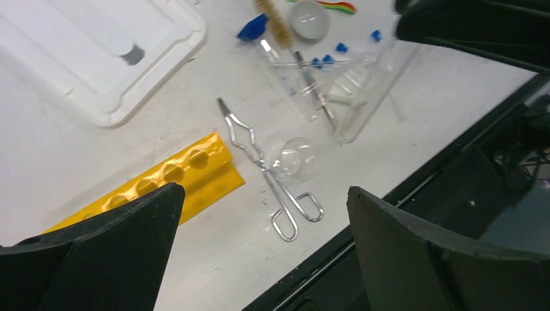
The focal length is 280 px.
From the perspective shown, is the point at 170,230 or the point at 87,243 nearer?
the point at 87,243

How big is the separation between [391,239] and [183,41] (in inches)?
16.26

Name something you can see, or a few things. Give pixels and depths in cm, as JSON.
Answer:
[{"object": "yellow rack", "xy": [188, 172], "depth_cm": 31.5}]

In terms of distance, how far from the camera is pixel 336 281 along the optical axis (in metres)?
0.434

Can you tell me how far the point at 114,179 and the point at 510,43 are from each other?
42.2cm

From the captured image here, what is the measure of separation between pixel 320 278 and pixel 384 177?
193 millimetres

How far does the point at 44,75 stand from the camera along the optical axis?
1.213 ft

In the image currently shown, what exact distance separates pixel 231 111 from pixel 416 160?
324mm

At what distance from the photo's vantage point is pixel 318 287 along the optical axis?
42.9 cm

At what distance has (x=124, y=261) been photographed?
9.2cm

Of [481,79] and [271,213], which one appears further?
[481,79]

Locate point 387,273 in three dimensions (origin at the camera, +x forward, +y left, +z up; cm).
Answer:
(9.6, -3.9, -3.9)

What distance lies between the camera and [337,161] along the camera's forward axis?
0.452 m

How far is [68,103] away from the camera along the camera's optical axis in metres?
0.373

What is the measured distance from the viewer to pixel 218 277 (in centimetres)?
40.0

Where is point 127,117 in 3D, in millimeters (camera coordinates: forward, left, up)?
(389, 203, 58)

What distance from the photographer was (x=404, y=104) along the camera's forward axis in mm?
485

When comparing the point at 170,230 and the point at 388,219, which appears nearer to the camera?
the point at 388,219
